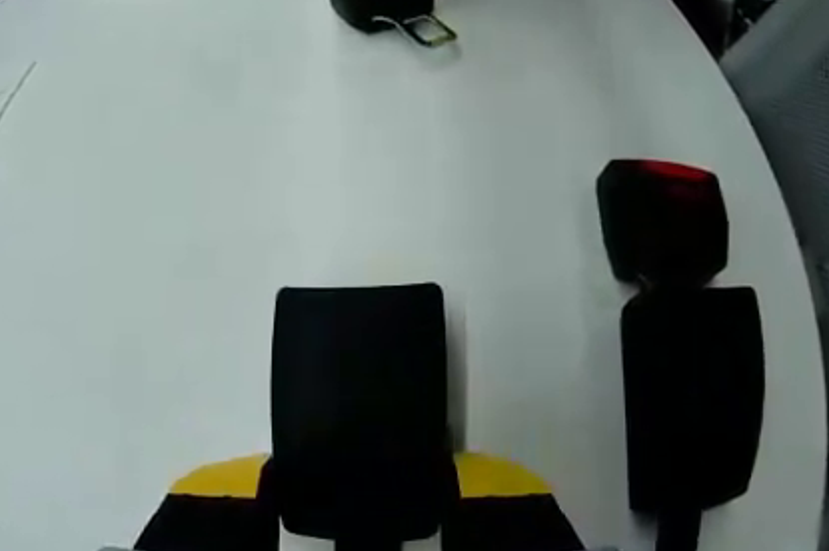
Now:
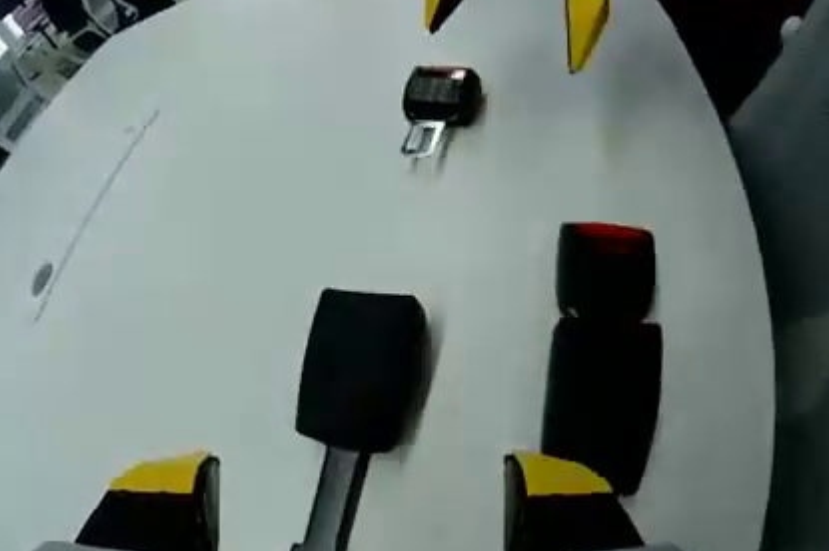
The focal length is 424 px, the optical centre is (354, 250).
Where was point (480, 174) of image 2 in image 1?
[467, 104]
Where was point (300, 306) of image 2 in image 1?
[234, 306]
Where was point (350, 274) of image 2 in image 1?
[305, 250]
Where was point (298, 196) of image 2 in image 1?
[211, 146]
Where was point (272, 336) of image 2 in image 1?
[198, 356]
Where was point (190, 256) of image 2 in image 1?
[68, 245]
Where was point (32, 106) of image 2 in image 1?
out of view
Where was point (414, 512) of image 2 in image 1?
out of view
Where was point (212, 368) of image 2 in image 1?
[118, 412]
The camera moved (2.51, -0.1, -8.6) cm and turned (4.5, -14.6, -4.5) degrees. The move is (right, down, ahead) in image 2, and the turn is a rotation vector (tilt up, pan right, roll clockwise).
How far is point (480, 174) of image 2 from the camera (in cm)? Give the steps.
Match in image 1: (467, 104)
Lens distortion: too large to triangulate
Estimated depth ≈ 26.0 cm
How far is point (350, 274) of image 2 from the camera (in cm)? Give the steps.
Match in image 1: (305, 250)
Lens distortion: small
Corrected for the turn = (305, 250) rotated by (-4.5, 14.6, 4.5) degrees = (412, 284)
Shift in x = 412 - 350 = 62 px
Pixels from centre = 412 - 354 = 58 px
Depth = (focal length * move right - pixels from centre * move ahead) / shift = (424 * 2.51 - 58 * (-8.6)) / 62 = (1064.24 - (-498.8)) / 62 = 1563.04 / 62 = 25.2 cm
